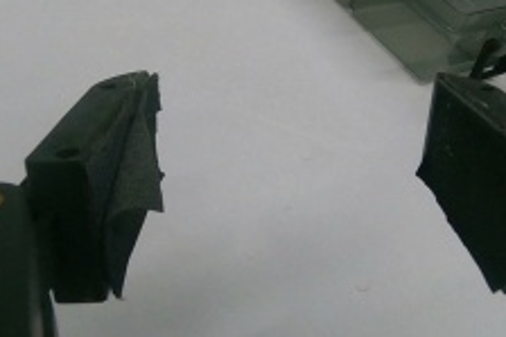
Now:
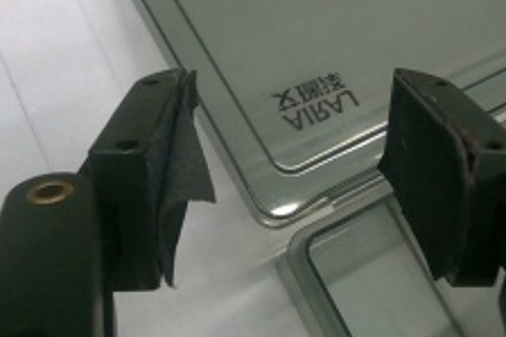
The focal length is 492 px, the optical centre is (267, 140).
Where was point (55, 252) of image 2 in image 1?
on the gripper
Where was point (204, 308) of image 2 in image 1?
out of view
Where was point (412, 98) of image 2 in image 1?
on the gripper
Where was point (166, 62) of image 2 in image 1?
out of view
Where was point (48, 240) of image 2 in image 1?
on the gripper
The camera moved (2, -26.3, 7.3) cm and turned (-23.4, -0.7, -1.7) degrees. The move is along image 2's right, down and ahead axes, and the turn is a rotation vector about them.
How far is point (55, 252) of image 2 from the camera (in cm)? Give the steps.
Match in image 1: it moves with the camera, so can't triangulate
Depth by eye ≈ 6.4 cm
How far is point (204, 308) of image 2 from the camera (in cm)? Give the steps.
Match in image 1: out of view, so can't triangulate
Depth by eye ≈ 15.1 cm
